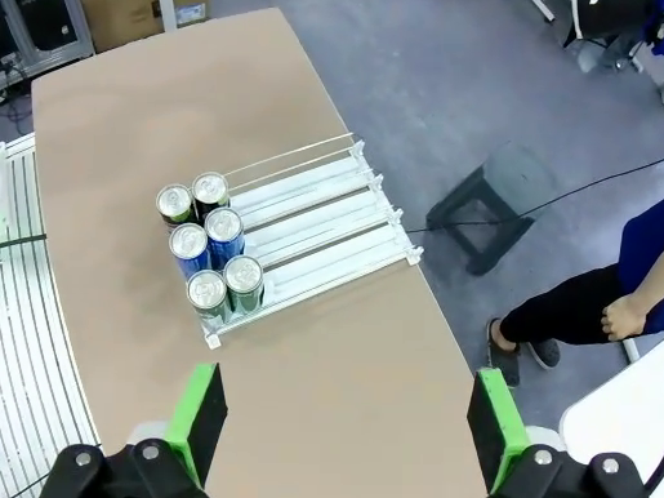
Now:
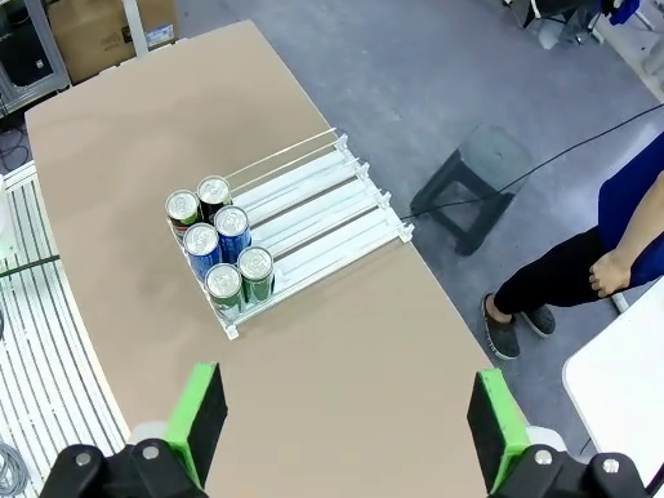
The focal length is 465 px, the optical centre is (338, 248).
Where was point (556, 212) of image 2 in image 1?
[575, 242]
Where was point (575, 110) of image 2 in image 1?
[606, 138]
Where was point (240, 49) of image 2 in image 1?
[263, 38]
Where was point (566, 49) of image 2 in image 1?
[604, 75]
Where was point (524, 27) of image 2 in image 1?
[563, 47]
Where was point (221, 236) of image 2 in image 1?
[210, 240]
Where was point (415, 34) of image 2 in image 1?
[452, 41]
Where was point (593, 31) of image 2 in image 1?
[633, 59]
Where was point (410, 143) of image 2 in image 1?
[434, 153]
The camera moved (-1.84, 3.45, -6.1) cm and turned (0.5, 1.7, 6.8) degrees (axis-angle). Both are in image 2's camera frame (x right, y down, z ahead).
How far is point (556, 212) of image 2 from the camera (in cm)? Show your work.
In image 1: (575, 242)
Lens distortion: too large to triangulate
Estimated depth: about 204.1 cm
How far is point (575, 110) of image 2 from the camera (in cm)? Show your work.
In image 1: (606, 138)
Lens distortion: too large to triangulate
Estimated depth: about 233.9 cm
